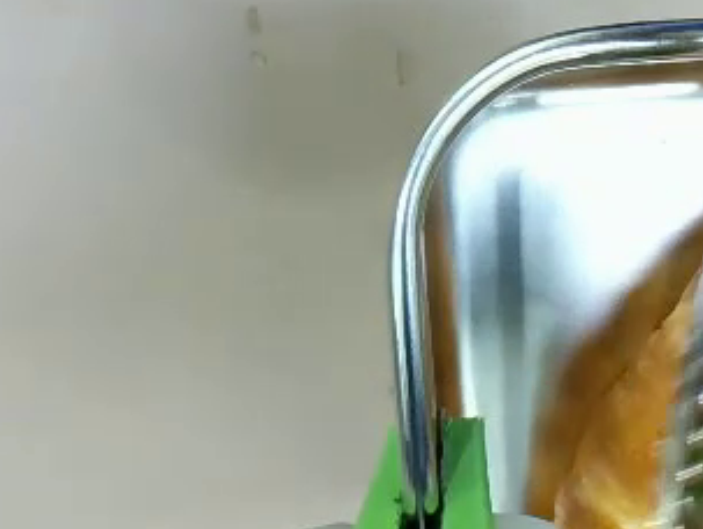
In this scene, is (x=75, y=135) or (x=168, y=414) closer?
(x=75, y=135)

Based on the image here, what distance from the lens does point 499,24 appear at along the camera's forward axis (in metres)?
0.310

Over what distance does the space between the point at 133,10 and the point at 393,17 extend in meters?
0.096

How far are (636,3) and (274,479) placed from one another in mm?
246

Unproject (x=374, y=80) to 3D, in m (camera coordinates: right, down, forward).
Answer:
(0.008, -0.069, 0.309)

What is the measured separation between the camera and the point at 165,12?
0.293 m

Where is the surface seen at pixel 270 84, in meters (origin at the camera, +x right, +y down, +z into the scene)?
(-0.030, -0.066, 0.305)

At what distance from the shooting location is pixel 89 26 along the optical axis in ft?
0.951

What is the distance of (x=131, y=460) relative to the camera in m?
0.333

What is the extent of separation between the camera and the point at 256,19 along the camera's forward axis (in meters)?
0.298

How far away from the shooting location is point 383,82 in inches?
12.21

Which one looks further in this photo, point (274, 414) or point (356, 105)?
point (274, 414)

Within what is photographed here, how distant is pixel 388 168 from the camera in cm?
31.8

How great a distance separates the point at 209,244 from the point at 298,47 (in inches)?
3.18

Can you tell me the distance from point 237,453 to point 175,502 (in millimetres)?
35

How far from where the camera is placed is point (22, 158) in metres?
0.298

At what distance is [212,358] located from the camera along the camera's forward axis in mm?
328

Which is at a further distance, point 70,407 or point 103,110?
point 70,407

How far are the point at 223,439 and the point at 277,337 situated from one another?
1.94 inches

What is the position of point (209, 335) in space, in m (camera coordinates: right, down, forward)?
(-0.055, 0.028, 0.325)

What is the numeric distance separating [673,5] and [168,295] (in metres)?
0.235
